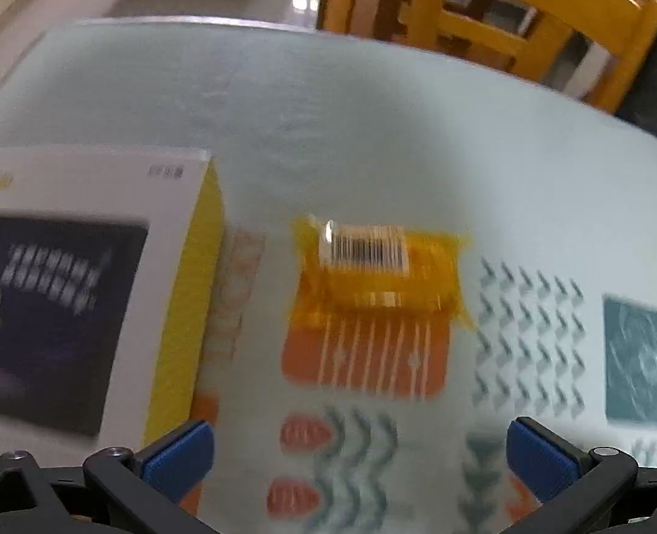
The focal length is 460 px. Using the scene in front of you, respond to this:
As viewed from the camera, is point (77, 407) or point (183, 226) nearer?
point (77, 407)

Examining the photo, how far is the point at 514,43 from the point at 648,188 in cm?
26.8

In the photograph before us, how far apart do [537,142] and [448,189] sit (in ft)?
0.39

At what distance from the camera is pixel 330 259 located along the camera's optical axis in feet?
0.85

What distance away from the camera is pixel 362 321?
11.16 inches

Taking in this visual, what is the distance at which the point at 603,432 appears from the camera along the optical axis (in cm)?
26.1

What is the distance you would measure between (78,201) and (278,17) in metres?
1.71

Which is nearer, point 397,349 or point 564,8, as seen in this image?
point 397,349

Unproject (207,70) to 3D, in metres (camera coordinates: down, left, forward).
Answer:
(-0.180, 0.111, 0.380)

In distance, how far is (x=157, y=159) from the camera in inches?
9.42

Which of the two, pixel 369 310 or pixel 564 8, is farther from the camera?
pixel 564 8

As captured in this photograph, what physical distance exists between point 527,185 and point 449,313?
14.4cm

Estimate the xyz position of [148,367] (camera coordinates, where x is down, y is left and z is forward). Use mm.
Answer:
(42, 80, 188)

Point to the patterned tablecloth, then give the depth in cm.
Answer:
[539, 315], 29.7 cm

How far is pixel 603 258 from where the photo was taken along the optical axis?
327 mm

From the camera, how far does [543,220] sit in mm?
337

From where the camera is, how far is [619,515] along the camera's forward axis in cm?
7.4

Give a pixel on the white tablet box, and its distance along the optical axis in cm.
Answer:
(42,292), 19.8 cm

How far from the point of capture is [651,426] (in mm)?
264
